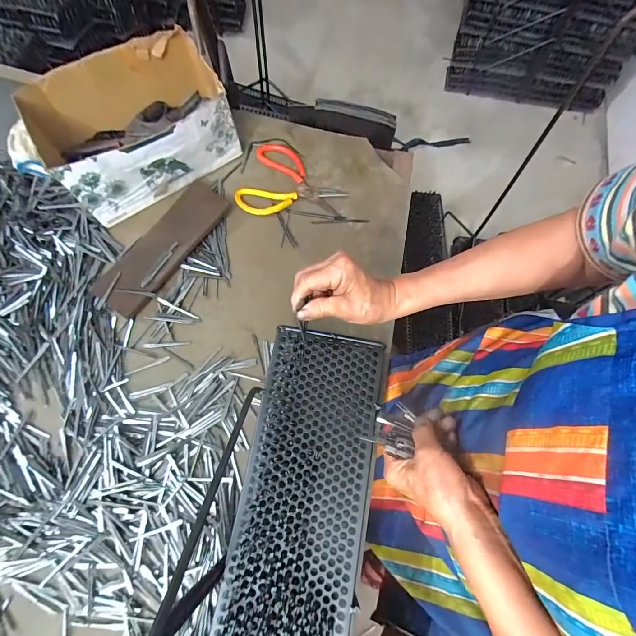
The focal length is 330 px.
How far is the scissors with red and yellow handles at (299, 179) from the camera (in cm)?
59.5
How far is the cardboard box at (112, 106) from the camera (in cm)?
55.3
